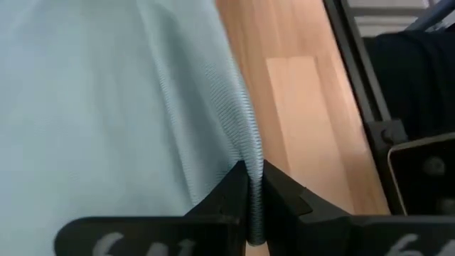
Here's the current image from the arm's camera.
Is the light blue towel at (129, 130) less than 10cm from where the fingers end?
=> yes
